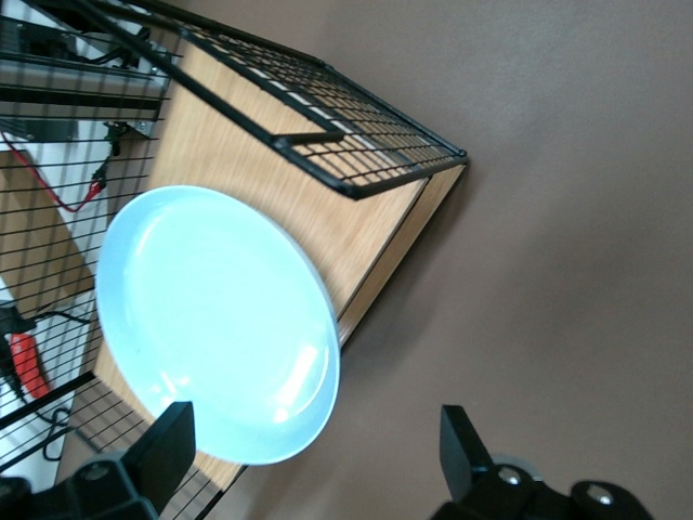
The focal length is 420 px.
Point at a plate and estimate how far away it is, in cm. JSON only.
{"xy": [218, 314], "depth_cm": 27.9}
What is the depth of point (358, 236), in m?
0.224
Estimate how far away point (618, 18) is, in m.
0.282
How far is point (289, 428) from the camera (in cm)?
27.6
